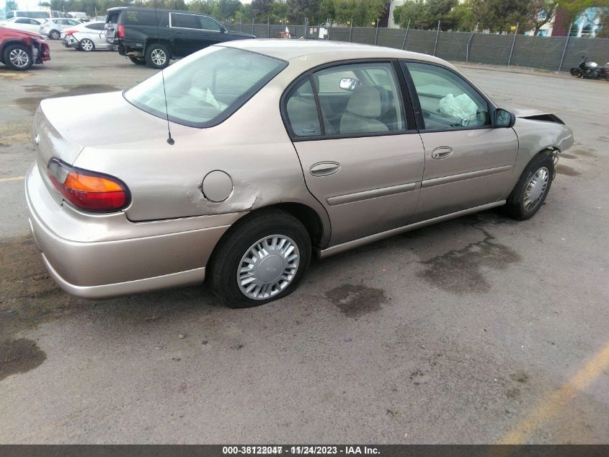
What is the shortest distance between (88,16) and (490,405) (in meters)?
53.2

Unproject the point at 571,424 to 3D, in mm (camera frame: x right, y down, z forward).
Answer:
(1338, 984, 2338)

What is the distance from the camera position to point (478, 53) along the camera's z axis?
93.5 ft

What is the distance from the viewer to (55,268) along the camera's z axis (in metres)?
2.52

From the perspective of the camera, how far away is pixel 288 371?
2564 millimetres

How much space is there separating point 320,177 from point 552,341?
1.80 meters

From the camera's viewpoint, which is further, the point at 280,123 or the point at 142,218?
the point at 280,123

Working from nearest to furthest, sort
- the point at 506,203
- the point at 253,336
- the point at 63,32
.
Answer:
1. the point at 253,336
2. the point at 506,203
3. the point at 63,32

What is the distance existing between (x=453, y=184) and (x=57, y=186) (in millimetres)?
2857

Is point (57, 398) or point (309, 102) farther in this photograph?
point (309, 102)

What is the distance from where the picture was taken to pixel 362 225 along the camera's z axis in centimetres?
339

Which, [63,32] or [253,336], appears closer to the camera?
[253,336]

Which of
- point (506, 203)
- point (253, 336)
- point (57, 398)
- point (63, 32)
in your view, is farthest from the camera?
point (63, 32)

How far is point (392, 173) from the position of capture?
131 inches

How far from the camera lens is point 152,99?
10.7 ft

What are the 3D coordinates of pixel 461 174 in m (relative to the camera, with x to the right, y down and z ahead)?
(1.28, -0.44, 3.81)

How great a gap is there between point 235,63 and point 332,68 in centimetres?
68

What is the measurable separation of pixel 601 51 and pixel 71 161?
92.7ft

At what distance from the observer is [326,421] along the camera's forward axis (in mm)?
2258

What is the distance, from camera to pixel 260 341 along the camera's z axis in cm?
278

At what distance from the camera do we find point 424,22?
42750 millimetres

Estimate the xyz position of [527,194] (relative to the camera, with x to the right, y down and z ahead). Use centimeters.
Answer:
(221, -34, 462)

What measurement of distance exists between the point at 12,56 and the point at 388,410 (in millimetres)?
15318
